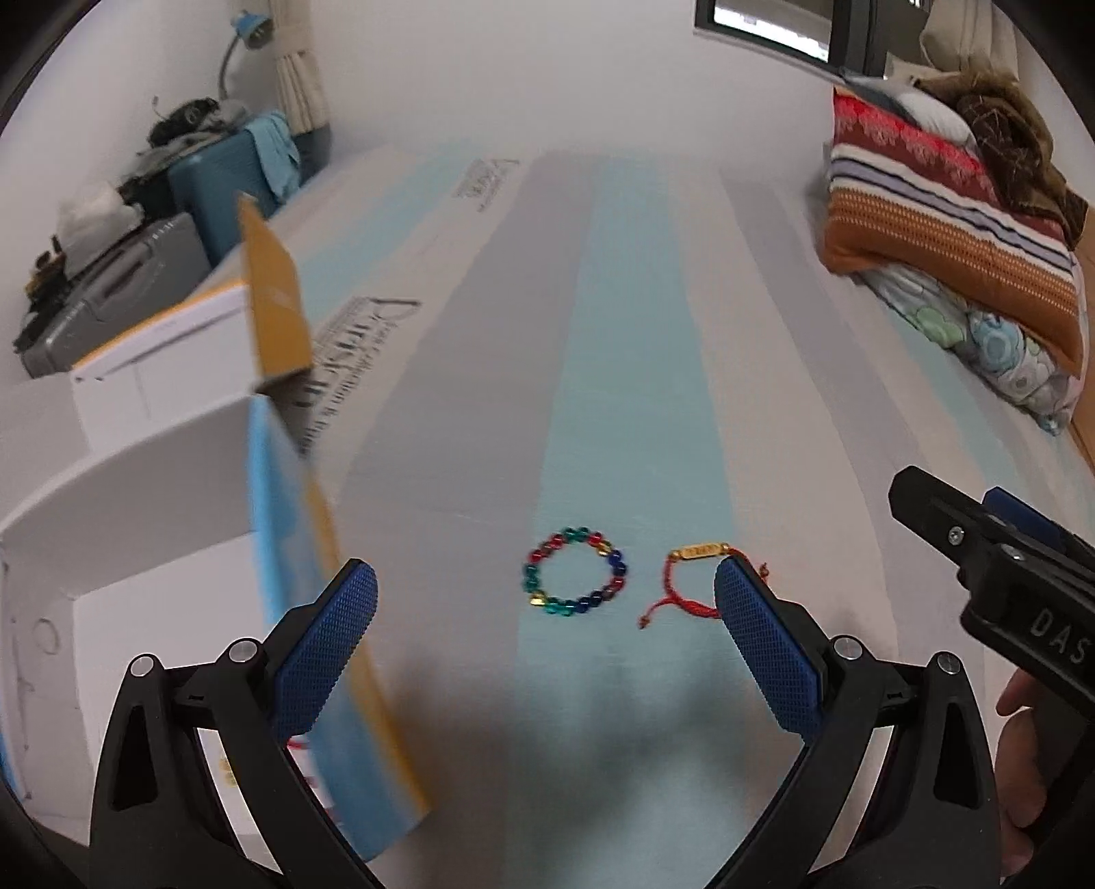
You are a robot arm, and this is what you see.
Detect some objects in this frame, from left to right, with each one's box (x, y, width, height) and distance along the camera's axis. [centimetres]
1. blue cloth: [244, 111, 56, 92]; 68.7 cm
2. colorful beaded bracelet: [524, 527, 104, 89]; 24.8 cm
3. red string bracelet: [638, 542, 131, 87]; 24.1 cm

